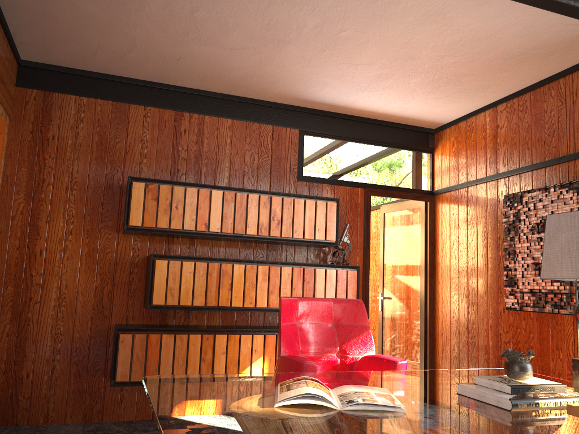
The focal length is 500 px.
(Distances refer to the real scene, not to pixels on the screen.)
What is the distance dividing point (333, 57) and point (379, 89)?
0.65 metres

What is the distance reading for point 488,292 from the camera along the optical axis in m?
4.00

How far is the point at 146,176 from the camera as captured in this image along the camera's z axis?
3891 millimetres

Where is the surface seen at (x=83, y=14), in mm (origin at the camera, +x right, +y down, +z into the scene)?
(-1234, -1211, 3003)

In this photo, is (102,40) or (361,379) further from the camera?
(102,40)

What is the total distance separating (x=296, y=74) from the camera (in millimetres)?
3721

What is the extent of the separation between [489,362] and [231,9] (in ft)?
10.4

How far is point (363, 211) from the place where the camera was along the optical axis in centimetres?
451

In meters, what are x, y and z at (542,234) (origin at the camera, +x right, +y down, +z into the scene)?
(1.75, 0.12, 3.46)

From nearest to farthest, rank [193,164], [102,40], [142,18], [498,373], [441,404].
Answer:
[441,404]
[498,373]
[142,18]
[102,40]
[193,164]

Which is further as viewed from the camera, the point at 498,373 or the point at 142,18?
the point at 142,18

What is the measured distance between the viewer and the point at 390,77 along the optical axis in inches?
146

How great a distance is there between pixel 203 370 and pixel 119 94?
2.19 metres

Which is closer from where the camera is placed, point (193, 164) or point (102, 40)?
point (102, 40)

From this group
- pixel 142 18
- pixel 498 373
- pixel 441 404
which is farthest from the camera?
pixel 142 18

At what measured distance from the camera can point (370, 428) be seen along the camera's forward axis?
1409mm

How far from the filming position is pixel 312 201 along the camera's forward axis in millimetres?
3998

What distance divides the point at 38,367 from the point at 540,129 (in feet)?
13.0

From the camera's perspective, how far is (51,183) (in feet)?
12.0

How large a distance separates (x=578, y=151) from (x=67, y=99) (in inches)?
143

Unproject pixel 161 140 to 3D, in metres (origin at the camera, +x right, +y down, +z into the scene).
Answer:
(-1.01, -0.60, 3.96)

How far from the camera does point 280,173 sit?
14.0 ft

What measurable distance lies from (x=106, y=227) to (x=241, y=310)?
1183mm
